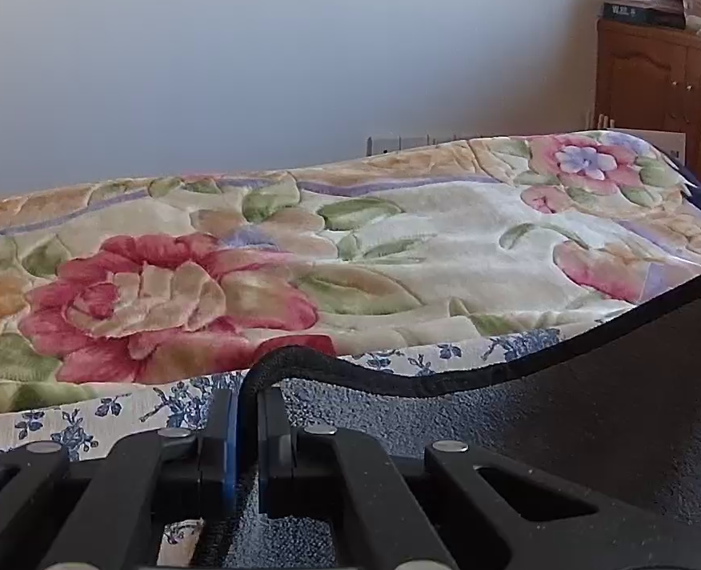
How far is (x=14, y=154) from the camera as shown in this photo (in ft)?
4.319

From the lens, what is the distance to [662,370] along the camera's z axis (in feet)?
0.731

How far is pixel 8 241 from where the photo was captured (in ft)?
1.965

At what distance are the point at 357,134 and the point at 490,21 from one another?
1.660 ft

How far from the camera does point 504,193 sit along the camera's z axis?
743 mm

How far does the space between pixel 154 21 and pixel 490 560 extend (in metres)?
1.472

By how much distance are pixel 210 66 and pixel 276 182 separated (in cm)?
79.2

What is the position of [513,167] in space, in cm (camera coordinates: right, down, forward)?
(23.3, -16.2, 81.1)

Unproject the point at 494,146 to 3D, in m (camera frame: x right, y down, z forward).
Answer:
(0.221, -0.204, 0.862)

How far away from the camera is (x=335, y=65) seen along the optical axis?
146.5cm

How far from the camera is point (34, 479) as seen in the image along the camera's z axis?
76 mm

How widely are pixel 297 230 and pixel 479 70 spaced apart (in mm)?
1156

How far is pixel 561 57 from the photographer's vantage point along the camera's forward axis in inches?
63.92

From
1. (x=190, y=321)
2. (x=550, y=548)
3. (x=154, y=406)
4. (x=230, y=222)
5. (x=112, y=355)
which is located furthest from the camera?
(x=230, y=222)

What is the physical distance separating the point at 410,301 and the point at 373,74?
112.8 centimetres

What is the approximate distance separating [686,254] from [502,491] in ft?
2.144

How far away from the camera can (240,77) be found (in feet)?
4.628

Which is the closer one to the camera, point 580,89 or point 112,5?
point 112,5

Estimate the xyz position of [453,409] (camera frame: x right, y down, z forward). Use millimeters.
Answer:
(39, 45, 215)

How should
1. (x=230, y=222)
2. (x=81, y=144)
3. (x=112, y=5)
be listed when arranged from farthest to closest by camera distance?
(x=81, y=144) → (x=112, y=5) → (x=230, y=222)

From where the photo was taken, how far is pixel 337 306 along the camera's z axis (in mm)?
521

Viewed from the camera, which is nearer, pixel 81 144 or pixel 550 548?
pixel 550 548

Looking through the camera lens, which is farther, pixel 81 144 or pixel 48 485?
pixel 81 144
